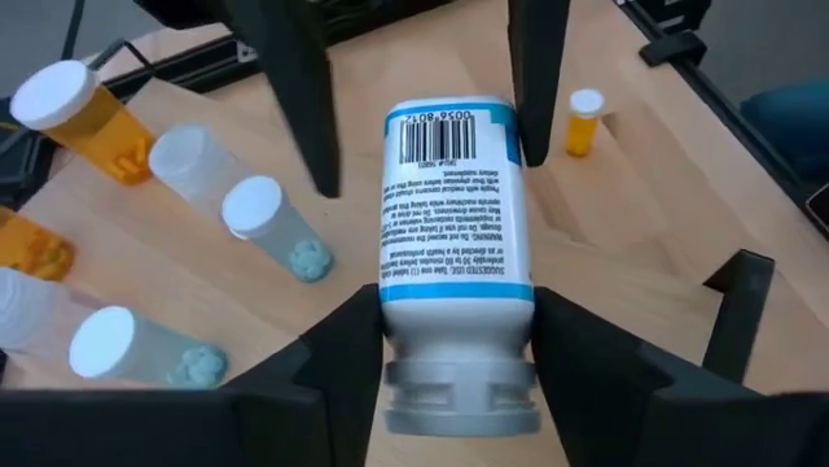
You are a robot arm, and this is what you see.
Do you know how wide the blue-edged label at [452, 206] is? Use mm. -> 35 millimetres
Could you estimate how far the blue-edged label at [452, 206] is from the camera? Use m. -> 0.100 metres
